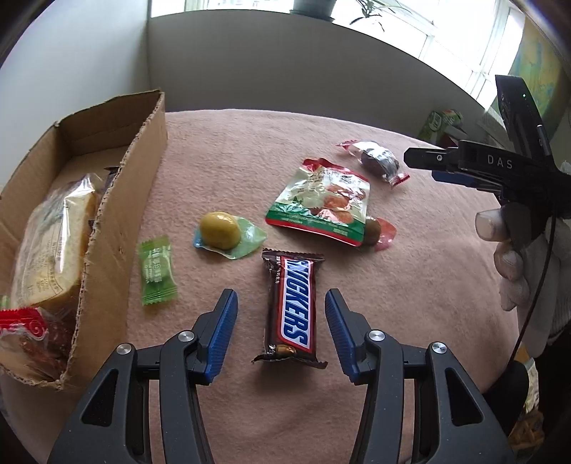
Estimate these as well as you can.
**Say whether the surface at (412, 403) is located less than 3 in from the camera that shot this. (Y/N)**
N

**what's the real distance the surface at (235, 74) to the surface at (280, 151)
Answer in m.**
0.528 m

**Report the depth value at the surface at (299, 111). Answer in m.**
0.673 m

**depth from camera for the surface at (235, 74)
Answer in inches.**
20.8 in

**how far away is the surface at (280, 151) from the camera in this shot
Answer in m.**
0.223 m

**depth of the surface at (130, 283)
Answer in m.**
0.118 m

